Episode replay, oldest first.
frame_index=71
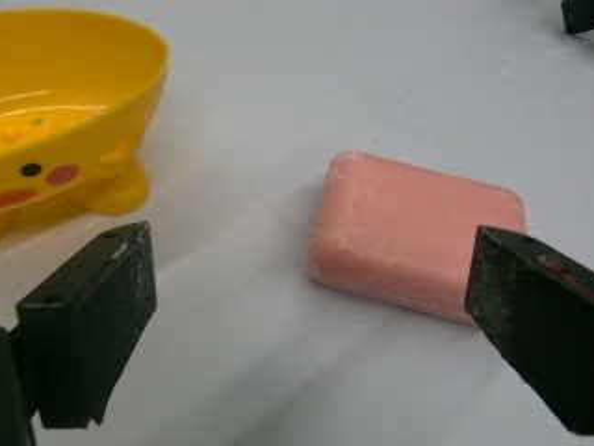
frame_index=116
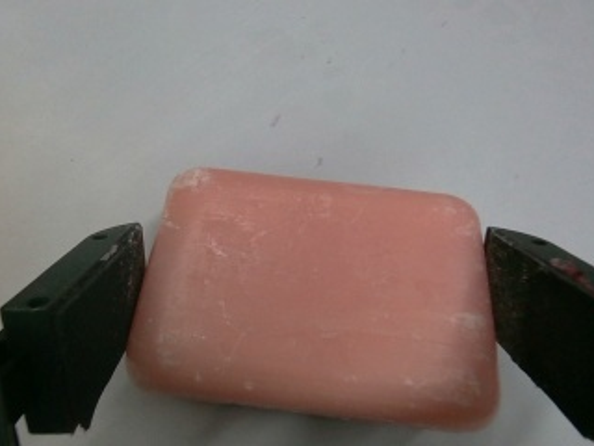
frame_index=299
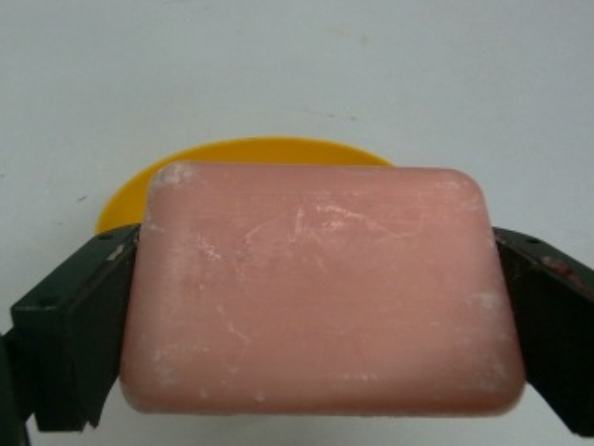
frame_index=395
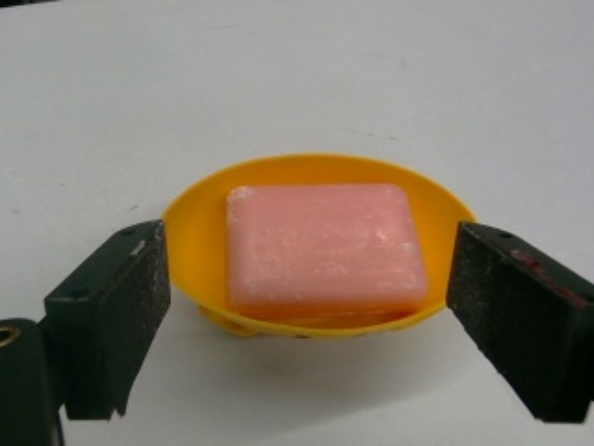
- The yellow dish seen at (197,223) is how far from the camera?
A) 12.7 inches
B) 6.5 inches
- B) 6.5 inches
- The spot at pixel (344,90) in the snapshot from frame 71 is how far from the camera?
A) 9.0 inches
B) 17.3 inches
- A) 9.0 inches
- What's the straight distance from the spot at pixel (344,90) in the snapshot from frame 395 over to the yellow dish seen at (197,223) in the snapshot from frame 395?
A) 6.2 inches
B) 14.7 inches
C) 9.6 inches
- A) 6.2 inches
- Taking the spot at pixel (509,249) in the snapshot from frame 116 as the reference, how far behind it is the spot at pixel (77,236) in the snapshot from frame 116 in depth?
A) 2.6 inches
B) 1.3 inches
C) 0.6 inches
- B) 1.3 inches
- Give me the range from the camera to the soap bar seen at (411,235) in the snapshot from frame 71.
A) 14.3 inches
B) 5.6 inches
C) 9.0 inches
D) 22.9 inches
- B) 5.6 inches
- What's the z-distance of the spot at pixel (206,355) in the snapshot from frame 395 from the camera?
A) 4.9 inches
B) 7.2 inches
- B) 7.2 inches
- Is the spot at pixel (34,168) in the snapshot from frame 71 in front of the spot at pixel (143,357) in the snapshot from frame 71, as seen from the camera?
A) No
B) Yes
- B) Yes
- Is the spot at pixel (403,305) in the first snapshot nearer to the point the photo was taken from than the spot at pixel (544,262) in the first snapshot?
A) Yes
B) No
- B) No
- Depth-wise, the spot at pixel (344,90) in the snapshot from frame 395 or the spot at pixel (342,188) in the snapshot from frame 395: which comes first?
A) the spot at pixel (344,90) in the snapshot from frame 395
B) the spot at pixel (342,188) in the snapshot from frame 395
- B) the spot at pixel (342,188) in the snapshot from frame 395
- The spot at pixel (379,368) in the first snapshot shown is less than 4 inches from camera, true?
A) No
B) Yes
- A) No
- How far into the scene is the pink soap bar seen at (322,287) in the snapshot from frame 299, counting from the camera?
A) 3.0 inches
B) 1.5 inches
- A) 3.0 inches
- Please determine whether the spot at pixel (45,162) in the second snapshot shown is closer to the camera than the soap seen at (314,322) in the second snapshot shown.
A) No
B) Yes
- A) No
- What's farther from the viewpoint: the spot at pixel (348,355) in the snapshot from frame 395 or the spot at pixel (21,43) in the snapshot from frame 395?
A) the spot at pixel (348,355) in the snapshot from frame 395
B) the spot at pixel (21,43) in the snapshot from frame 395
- B) the spot at pixel (21,43) in the snapshot from frame 395
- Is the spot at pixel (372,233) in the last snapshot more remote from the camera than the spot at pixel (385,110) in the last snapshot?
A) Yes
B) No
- B) No
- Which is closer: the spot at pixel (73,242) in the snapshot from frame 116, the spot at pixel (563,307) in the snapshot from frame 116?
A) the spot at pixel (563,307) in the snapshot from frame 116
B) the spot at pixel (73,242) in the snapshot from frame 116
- A) the spot at pixel (563,307) in the snapshot from frame 116
